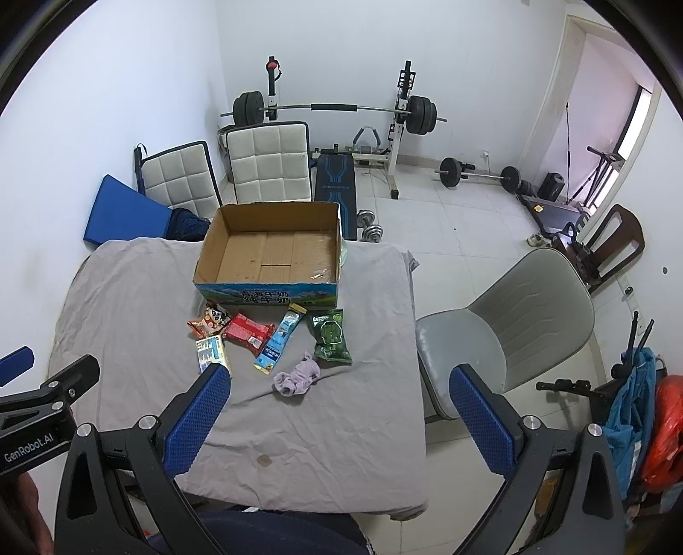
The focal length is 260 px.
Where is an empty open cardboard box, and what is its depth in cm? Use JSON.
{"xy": [273, 252], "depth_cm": 71.1}
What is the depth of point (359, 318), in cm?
61.9
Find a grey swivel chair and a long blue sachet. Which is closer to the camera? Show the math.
Grey swivel chair: at (508, 333), depth ≈ 85.4 cm
Long blue sachet: at (278, 340), depth ≈ 57.2 cm
Comparison: 57.2 < 85.4
Closer to the camera: long blue sachet
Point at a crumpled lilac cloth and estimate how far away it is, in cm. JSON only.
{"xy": [298, 376], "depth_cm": 52.8}
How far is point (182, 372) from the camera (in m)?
0.51
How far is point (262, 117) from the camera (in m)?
1.62
